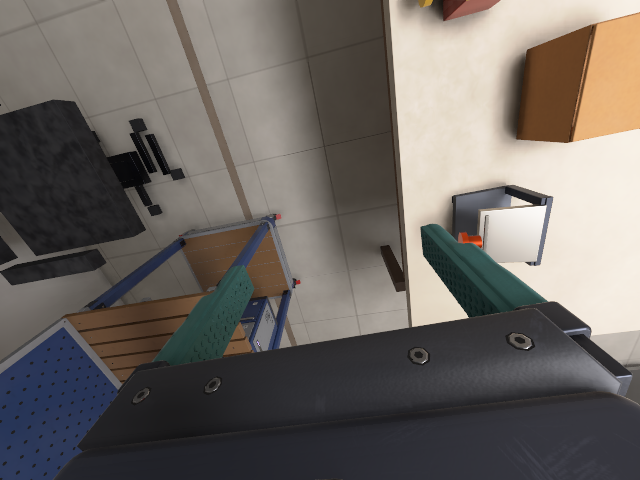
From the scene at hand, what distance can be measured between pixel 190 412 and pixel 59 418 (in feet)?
4.024

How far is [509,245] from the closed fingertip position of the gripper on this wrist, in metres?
0.599

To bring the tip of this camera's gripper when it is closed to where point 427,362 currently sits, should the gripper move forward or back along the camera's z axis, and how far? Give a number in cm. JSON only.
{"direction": "back", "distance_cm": 10.0}

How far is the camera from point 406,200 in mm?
657

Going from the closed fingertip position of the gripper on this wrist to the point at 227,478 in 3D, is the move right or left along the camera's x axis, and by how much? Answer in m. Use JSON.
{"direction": "left", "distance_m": 0.023}

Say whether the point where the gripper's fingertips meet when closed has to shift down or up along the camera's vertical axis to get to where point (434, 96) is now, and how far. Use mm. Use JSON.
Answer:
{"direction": "up", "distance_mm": 341}

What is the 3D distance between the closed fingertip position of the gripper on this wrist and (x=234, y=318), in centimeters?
6.5

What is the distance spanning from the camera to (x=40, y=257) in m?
1.452

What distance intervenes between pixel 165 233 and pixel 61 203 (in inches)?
25.00

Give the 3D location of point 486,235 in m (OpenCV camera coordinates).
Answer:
(0.389, -0.011, 0.563)

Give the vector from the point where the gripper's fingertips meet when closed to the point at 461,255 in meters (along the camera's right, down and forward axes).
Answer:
(0.053, -0.006, -0.049)

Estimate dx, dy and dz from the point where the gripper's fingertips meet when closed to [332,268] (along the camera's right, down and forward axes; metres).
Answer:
(0.081, 0.189, 1.552)

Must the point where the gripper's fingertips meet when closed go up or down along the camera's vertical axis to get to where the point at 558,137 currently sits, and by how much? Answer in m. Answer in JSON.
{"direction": "up", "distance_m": 0.214}

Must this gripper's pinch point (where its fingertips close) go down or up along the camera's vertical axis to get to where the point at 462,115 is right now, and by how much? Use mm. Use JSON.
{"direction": "up", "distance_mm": 305}

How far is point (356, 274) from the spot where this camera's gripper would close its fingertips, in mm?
1603

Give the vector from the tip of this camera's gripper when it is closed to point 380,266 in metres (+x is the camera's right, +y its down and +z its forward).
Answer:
(0.415, 0.172, 1.531)

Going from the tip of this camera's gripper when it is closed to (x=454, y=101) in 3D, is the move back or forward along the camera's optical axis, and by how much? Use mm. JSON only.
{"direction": "forward", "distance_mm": 403}

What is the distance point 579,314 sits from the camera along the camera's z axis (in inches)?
31.42

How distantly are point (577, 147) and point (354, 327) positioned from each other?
167.0 centimetres

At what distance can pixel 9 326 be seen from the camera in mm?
1276
